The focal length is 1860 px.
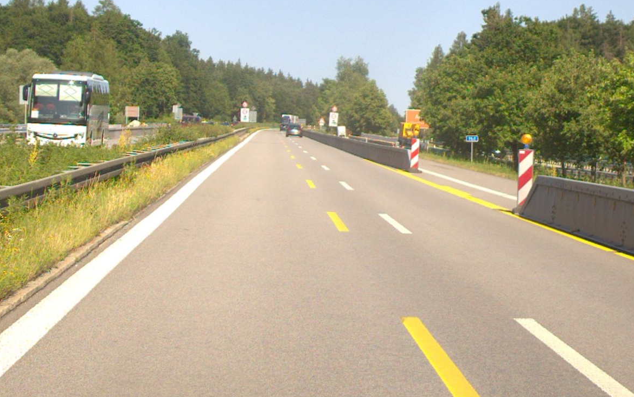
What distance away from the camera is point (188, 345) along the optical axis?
42.8 ft

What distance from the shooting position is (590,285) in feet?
61.2

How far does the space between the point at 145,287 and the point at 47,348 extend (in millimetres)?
4737

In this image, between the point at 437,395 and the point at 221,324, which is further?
the point at 221,324

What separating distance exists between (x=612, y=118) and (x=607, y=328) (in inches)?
1877

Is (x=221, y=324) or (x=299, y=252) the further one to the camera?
(x=299, y=252)

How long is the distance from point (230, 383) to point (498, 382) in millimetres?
1658

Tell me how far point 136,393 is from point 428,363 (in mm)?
2272

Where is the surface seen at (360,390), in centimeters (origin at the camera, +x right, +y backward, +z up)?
(26, -1098, -112)

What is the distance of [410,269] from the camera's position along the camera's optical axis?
20398 mm

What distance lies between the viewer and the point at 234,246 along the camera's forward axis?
23.3 m

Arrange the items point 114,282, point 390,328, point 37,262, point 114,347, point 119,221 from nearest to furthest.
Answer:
point 114,347, point 390,328, point 37,262, point 114,282, point 119,221

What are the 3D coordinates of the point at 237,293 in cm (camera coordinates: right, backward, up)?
(-73, -1704, -86)

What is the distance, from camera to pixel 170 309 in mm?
15379

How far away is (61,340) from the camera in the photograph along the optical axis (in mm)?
13157

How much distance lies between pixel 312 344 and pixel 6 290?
2606 mm

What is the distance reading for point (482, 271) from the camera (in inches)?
790

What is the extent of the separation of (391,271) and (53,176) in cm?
513

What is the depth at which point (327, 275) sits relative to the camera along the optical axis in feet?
63.3

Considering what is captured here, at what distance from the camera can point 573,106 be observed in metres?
66.9

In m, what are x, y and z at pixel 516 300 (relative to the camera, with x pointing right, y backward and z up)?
(1.81, -16.91, -0.91)

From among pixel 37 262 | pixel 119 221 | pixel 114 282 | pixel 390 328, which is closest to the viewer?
pixel 390 328

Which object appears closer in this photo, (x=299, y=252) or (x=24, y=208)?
(x=24, y=208)
